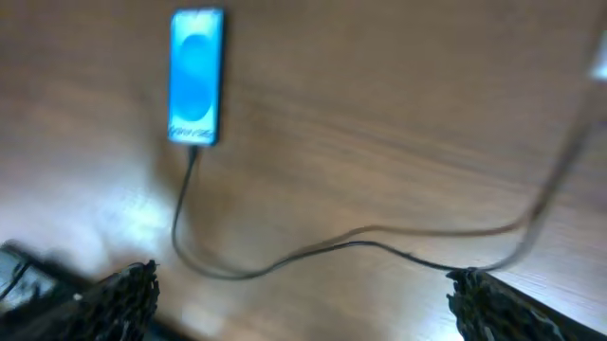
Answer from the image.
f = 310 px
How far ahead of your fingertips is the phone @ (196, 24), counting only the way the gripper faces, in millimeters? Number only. 336
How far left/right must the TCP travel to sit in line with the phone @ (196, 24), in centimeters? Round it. left by 13
